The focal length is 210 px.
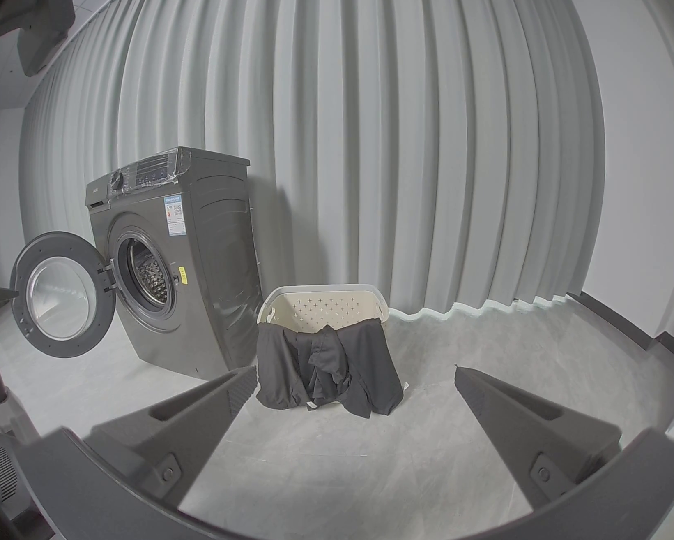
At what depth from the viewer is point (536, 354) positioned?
738 millimetres

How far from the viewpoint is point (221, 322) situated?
0.677 metres

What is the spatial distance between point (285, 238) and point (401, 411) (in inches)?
36.51

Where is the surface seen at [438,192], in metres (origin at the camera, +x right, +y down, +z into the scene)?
(0.510, -0.392, 0.970)

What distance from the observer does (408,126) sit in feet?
2.793

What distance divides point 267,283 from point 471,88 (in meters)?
1.476

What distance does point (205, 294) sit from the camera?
23.59 inches

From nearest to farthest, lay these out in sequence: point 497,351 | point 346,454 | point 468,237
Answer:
1. point 346,454
2. point 497,351
3. point 468,237

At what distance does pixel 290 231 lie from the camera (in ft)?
3.387

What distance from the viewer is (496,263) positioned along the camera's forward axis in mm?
1087

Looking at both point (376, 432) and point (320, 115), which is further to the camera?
point (320, 115)

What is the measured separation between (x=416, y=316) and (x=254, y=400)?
927 millimetres

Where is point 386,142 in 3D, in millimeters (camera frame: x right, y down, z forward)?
(217, -572, 855)

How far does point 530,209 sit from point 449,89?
30.50 inches

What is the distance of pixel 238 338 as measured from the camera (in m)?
0.777

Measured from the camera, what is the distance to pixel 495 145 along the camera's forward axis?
0.810m

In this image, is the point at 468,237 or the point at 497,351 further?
the point at 468,237

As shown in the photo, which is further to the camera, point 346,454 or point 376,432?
point 376,432

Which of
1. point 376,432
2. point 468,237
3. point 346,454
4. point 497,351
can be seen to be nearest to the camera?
point 346,454

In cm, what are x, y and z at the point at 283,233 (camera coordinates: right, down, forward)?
(-28.1, -18.7, 109.2)

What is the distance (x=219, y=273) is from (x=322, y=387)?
0.486 meters

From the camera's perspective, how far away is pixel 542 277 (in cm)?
105.7

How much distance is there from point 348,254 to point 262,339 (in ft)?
2.052
